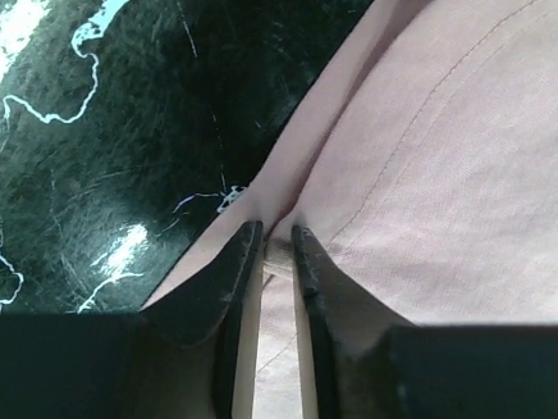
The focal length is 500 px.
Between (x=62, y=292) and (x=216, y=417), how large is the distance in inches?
4.07

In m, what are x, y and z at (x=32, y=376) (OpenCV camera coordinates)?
(-0.016, 0.011, 0.033)

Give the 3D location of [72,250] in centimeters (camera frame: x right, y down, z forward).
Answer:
(-5.9, 1.2, 14.4)

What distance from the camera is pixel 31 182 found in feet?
0.436

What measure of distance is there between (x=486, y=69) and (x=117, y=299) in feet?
0.424

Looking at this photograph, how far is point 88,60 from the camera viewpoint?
0.121 metres

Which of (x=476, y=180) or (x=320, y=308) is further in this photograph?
(x=476, y=180)

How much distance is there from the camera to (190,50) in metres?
0.125

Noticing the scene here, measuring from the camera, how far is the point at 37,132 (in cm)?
12.7

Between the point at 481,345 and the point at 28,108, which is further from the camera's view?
the point at 28,108

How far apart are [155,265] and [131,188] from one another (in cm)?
2.6

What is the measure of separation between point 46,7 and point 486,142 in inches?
5.05

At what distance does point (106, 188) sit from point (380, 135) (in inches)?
3.14

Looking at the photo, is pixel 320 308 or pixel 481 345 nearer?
pixel 481 345

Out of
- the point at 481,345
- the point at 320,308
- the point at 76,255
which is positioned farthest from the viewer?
the point at 76,255

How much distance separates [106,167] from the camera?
13.5 cm

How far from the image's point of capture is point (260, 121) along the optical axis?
0.137m

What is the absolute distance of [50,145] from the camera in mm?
129

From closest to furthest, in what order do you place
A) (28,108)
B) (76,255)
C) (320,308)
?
(320,308), (28,108), (76,255)

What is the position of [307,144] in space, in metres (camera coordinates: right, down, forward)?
(0.008, -0.019, 0.145)

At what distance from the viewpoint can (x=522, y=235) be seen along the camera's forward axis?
0.173m

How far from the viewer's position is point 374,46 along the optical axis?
5.25 inches

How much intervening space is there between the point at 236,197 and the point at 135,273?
1.51 inches
